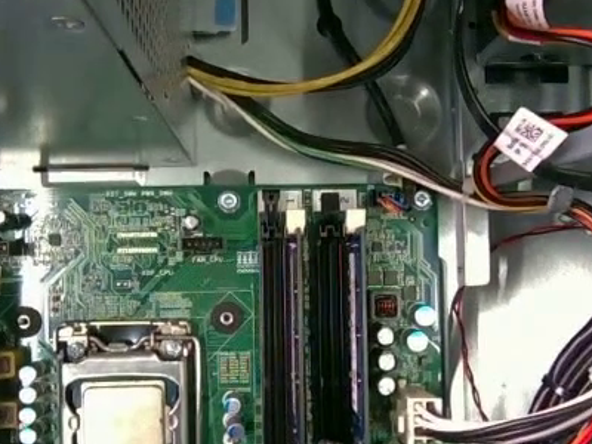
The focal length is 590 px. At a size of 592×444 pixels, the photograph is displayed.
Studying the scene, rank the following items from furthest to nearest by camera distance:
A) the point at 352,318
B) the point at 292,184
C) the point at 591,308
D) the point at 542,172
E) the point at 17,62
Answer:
the point at 591,308
the point at 292,184
the point at 352,318
the point at 542,172
the point at 17,62

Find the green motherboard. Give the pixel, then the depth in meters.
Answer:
(142, 259), 0.216 meters

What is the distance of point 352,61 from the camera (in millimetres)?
234

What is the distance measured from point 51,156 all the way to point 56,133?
1.47 inches

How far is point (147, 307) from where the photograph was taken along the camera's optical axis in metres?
0.21

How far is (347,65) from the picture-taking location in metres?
0.24

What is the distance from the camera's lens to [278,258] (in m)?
0.22

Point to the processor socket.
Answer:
(123, 425)

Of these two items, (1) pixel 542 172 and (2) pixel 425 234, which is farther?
(2) pixel 425 234

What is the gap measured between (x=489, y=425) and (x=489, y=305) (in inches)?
2.76

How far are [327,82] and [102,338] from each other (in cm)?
12.1

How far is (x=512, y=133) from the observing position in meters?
0.16

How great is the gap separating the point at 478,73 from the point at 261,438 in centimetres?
16.4

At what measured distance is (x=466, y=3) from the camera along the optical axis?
23.7 centimetres

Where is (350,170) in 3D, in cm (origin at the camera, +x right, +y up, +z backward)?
(2.1, 2.0, -23.0)

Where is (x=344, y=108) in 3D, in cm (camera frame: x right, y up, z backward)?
(1.9, 4.5, -23.6)

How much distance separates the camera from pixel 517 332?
0.789 ft

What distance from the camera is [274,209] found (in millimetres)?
219

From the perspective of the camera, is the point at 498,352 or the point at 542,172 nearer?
the point at 542,172
